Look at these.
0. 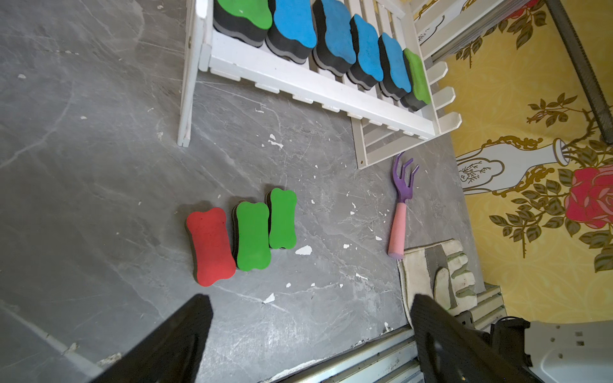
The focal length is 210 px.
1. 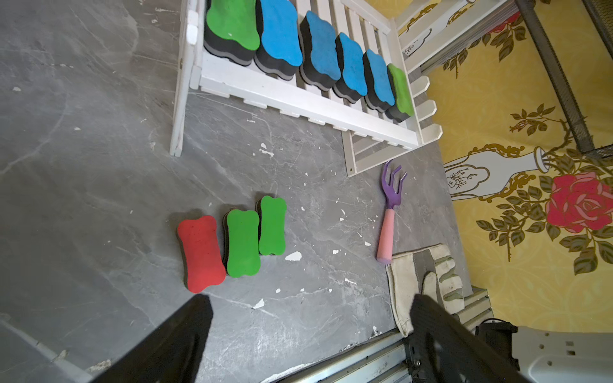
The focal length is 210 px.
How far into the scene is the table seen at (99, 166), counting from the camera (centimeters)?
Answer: Approx. 21.3cm.
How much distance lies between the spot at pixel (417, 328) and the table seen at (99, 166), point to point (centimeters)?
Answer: Approx. 29.2cm.
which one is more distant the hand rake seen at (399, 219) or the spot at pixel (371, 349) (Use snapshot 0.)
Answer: The hand rake seen at (399, 219).
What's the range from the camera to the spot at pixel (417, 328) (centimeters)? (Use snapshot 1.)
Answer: Approx. 8.8cm.
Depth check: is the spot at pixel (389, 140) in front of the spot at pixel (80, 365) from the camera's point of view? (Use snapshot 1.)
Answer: No.
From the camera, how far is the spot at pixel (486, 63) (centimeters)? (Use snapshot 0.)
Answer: Approx. 66.7cm.
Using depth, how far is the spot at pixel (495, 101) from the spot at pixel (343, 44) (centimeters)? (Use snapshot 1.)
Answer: Approx. 66.7cm.
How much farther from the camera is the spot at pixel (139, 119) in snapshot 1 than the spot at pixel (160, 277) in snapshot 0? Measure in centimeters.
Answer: 3.4cm.
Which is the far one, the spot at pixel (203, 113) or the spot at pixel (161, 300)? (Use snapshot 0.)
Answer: The spot at pixel (203, 113).
